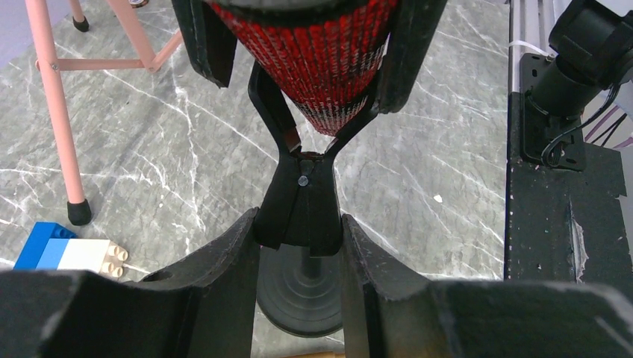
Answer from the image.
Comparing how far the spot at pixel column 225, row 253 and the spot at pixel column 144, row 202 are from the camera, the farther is the spot at pixel column 144, row 202.
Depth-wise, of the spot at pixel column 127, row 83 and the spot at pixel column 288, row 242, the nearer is the spot at pixel column 288, row 242.
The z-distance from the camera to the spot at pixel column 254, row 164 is 380 mm.
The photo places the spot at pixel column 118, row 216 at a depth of 344 mm.
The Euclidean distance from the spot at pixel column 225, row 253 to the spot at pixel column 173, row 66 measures 459 mm.
